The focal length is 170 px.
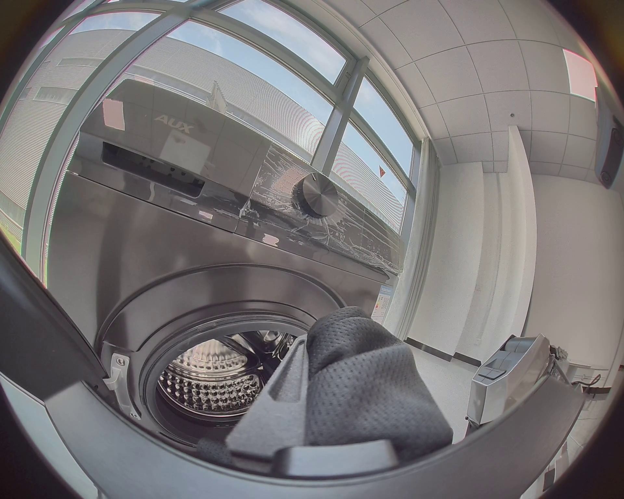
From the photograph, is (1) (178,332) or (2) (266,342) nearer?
(1) (178,332)

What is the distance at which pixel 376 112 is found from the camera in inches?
54.04

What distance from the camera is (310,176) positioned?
0.200 meters

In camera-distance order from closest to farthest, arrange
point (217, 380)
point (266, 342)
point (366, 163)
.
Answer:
point (217, 380) → point (266, 342) → point (366, 163)

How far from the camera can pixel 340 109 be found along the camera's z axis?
3.532 ft

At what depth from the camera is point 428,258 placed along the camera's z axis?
200.8 cm

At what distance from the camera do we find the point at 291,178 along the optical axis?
19.6cm

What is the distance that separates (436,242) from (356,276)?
242.8cm

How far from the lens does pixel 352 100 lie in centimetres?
107.9

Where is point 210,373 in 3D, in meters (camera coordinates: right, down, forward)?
(-0.315, 0.387, 0.395)

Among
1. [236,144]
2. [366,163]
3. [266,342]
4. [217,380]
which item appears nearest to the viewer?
[236,144]

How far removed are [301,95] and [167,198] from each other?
1.382 meters

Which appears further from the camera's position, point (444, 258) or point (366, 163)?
point (444, 258)

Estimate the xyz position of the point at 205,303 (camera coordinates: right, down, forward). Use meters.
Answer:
(-0.121, 0.062, 0.166)

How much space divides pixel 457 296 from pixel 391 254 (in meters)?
2.244

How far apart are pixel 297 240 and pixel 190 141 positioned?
161mm

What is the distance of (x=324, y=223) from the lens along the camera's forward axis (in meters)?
0.224

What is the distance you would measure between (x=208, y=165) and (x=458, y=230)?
106.96 inches

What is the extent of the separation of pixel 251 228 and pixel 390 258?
11.17 inches

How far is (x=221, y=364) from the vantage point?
0.434 meters

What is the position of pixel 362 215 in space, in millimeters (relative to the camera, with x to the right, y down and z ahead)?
(88, -57, 283)

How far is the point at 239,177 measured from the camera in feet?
0.513

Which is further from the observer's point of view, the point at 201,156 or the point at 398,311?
the point at 398,311
